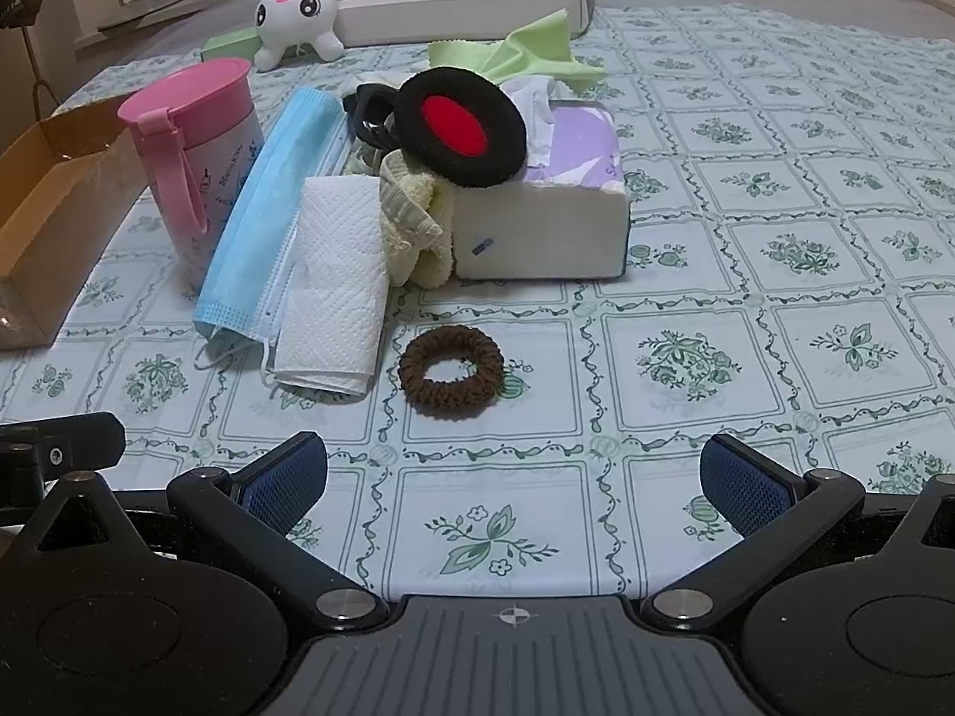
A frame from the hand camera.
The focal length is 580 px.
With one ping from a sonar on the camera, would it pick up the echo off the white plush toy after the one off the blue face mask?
yes
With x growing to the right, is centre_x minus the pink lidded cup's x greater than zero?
yes
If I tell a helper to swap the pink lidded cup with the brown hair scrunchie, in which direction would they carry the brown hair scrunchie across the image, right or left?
left
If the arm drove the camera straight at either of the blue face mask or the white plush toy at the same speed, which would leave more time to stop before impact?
the white plush toy
